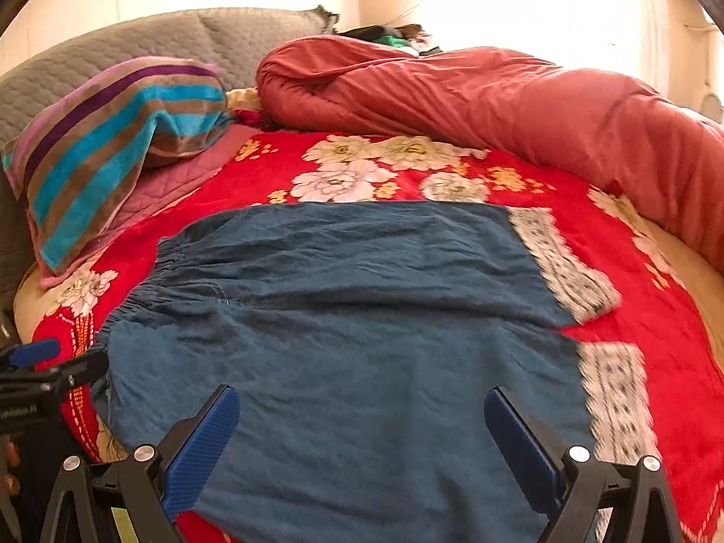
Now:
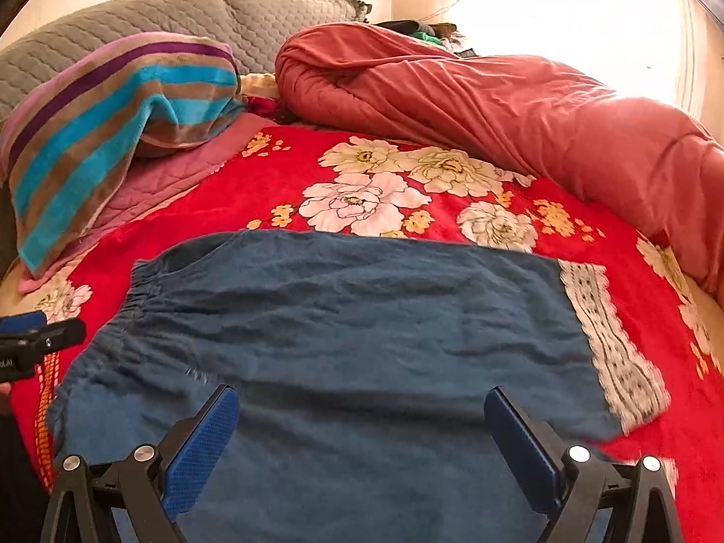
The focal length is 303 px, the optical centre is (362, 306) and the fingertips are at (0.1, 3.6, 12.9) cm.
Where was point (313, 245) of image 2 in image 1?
[305, 210]
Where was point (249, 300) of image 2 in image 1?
[258, 249]
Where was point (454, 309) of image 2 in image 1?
[416, 243]
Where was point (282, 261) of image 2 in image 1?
[282, 223]
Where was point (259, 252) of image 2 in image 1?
[262, 219]
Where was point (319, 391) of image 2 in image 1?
[315, 293]
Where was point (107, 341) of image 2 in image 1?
[141, 294]
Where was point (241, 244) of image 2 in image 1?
[247, 216]
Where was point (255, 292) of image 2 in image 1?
[263, 243]
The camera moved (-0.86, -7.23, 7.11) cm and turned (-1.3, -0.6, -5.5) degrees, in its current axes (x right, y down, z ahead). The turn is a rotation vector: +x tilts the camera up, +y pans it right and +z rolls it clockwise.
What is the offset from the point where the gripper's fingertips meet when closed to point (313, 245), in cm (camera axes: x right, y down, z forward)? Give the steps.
Same point in image 1: (305, 210)
Lens distortion: too large to triangulate
Depth by eye ≈ 28.0 cm
Right of the camera = (x - centre x) × depth / focal length = (313 - 362) × 28.0 / 303 = -4.5 cm
Down from the camera = (y - centre y) × depth / focal length = (245 - 306) × 28.0 / 303 = -5.6 cm
Offset = (right, down, depth) - fingertips = (-4.5, -5.6, 28.0) - (0.1, 3.6, 12.9) = (-4.6, -9.2, 15.1) cm
Is that point where the fingertips would close? no
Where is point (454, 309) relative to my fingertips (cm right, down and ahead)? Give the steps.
Same point in image 1: (416, 243)
Lens distortion: small
Without the rotation = (416, 243) rotated by (1.3, 0.6, 5.5) degrees = (426, 241)
Disparity in y = 241 - 309 = -68 px
Pixels from centre = 241 - 306 = -65 px
Depth = (focal length × move down - pixels from centre × move ahead) / disparity = (303 × (-7.23) - (-65) × 7.11) / (-68) = (-2190.69 - (-462.15)) / (-68) = -1728.54 / (-68) = 25.4 cm
Right of the camera ≈ 7.9 cm
Down from the camera ≈ 0.3 cm
Offset = (right, down, depth) - fingertips = (7.9, 0.3, 25.4) - (0.1, 3.6, 12.9) = (7.8, -3.3, 12.5) cm
Is that point where the fingertips would close? no
